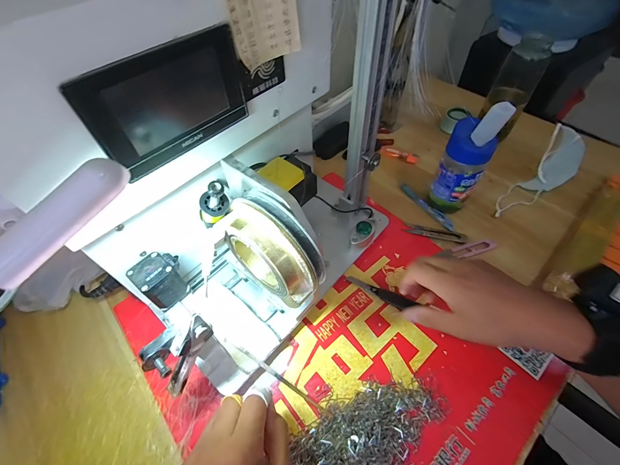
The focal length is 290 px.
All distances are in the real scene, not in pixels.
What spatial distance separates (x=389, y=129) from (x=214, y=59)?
0.485m

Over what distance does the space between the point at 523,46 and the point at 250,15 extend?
0.496 metres

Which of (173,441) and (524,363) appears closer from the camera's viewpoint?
(173,441)

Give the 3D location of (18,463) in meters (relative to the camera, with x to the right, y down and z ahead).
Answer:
(-0.323, 0.257, 0.322)

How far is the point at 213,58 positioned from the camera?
25.1 cm

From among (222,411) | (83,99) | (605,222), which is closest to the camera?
(83,99)

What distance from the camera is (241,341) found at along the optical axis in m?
0.365

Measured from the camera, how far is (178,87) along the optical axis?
244 millimetres

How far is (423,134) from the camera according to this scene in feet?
2.140

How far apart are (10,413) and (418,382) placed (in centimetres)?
49.7

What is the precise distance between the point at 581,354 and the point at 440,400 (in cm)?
15.0

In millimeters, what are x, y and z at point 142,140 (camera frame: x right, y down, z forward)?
(-139, -77, 240)

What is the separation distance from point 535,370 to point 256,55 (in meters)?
0.479

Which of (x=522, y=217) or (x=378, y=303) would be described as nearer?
(x=378, y=303)

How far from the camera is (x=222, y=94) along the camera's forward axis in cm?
27.3

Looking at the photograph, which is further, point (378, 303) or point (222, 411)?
point (378, 303)

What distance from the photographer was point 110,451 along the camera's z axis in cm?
32.3

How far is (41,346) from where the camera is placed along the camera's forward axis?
40.0 centimetres

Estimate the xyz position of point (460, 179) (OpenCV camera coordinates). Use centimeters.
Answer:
(23.2, -8.2, 44.8)

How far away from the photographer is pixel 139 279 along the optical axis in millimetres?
327

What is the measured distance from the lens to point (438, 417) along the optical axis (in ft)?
1.087

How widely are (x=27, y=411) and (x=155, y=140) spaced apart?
14.92 inches

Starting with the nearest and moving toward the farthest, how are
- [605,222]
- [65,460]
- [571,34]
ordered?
[65,460] → [605,222] → [571,34]
